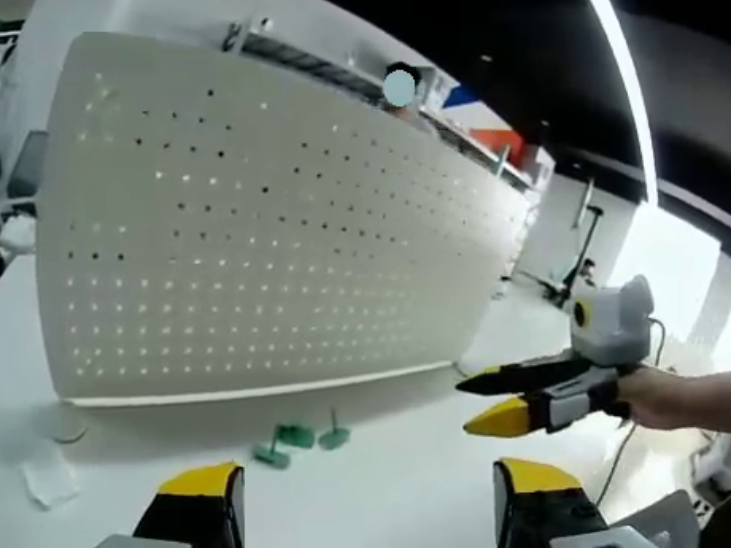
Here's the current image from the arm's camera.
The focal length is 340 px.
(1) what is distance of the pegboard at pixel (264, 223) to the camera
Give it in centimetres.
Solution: 32.3 centimetres.
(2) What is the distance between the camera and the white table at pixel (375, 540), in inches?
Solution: 9.8 inches.
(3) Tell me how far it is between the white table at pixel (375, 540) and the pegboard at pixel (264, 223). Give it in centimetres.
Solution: 33.3 centimetres.
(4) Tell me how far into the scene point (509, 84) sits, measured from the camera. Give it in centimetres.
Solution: 311.8 centimetres.
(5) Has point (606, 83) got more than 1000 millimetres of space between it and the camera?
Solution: Yep.
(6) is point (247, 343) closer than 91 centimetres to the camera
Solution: Yep.
